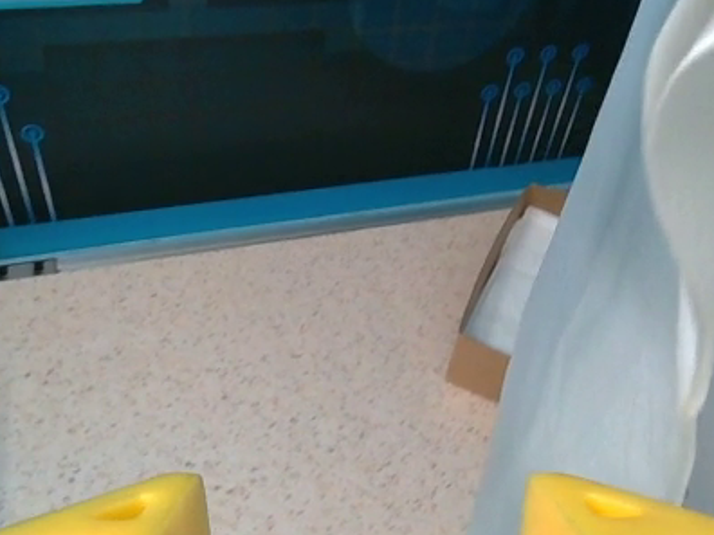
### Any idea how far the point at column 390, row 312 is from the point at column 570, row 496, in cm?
51.9

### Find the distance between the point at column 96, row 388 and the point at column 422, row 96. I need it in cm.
39.7

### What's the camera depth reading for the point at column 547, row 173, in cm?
78.3

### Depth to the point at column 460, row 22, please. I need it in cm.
63.7

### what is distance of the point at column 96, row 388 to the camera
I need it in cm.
51.9

